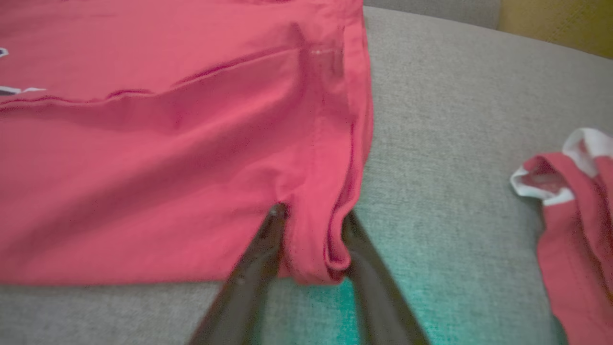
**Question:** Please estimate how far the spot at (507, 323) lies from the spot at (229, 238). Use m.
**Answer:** Roughly 0.118 meters in a straight line.

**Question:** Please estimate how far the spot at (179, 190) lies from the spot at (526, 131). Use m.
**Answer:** Roughly 0.194 meters in a straight line.

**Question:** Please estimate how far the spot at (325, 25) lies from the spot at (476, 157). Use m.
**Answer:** Roughly 0.137 meters in a straight line.

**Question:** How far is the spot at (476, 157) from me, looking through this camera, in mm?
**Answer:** Estimated at 122 millimeters.

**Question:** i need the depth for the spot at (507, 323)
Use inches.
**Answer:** Its depth is about 3.6 inches.

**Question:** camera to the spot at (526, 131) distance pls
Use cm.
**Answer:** 13.6 centimeters from the camera.

